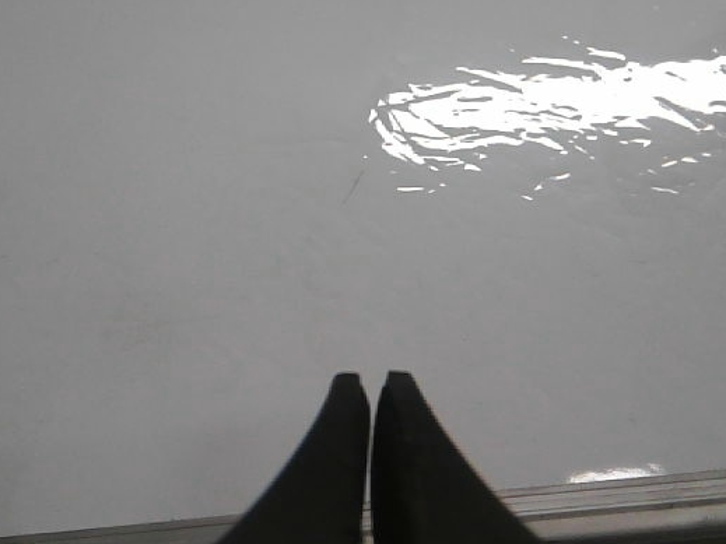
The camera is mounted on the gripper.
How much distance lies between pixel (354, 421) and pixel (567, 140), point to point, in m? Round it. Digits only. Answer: 0.22
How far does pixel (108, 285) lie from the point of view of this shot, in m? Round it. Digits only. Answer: 0.27
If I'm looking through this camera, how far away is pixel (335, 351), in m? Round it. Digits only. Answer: 0.26
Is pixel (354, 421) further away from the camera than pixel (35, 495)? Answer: no
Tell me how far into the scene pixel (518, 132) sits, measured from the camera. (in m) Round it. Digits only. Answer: 0.29
